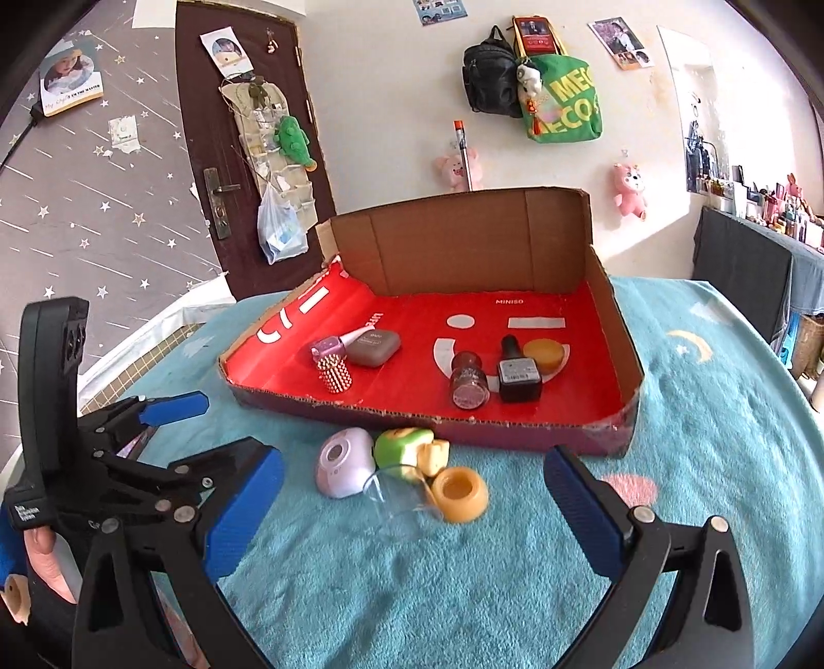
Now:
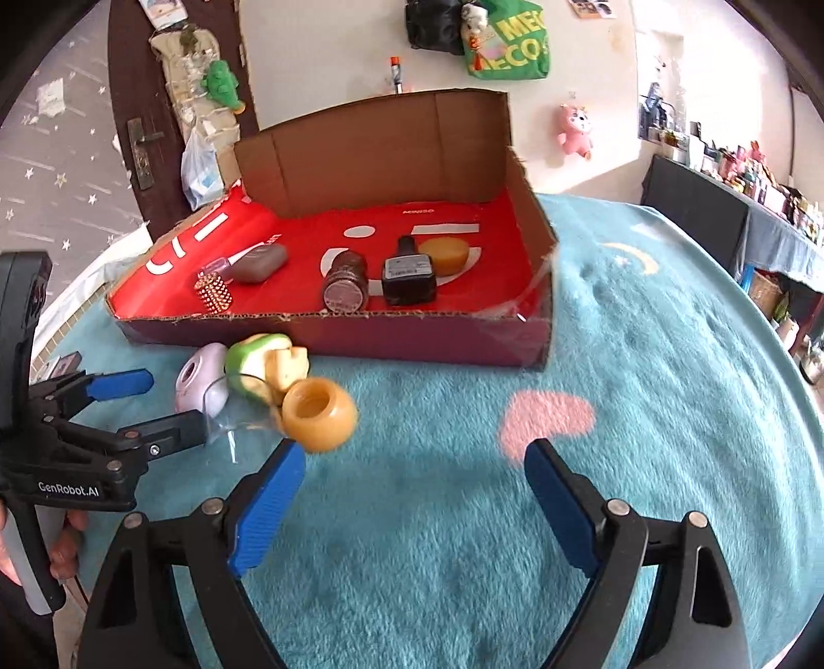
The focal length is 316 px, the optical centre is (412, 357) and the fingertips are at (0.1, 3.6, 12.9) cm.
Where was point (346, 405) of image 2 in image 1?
[484, 489]
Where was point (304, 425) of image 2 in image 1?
[453, 504]
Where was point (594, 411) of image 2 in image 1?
[656, 489]
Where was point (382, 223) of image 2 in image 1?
[479, 313]
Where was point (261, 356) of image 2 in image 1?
[414, 448]
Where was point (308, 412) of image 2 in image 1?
[456, 495]
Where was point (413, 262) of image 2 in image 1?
[523, 367]
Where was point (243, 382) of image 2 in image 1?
[401, 470]
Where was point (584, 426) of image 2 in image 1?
[649, 500]
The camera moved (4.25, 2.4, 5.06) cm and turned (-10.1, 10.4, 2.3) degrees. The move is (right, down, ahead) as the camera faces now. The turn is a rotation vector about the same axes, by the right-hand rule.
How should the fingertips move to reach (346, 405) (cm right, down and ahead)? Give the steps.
In image 1: (484, 489)
Lens distortion: too large to triangulate
Estimated depth ~ 14.0 cm
Right of the camera = (x - centre x) * depth / focal length = (346 - 412) * 14.0 / 316 = -2.9 cm
Down from the camera = (y - centre y) * depth / focal length = (405 - 357) * 14.0 / 316 = 2.1 cm
From the fingertips = (right, down, depth) - fingertips = (-2.9, 2.1, 14.0) - (0.1, 3.6, 12.9) = (-3.0, -1.5, 1.1) cm
If I closed now, would that point be between the fingertips? maybe
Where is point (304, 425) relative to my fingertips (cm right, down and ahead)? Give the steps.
In image 1: (453, 504)
Lens distortion: too large to triangulate
Estimated depth ~ 13.0 cm
Right of the camera ~ -4.7 cm
Down from the camera ~ 3.0 cm
From the fingertips = (right, down, depth) - fingertips = (-4.7, 3.0, 13.0) - (0.1, 3.6, 12.9) = (-4.8, -0.6, 0.1) cm
If I closed now, would that point be between the fingertips? maybe
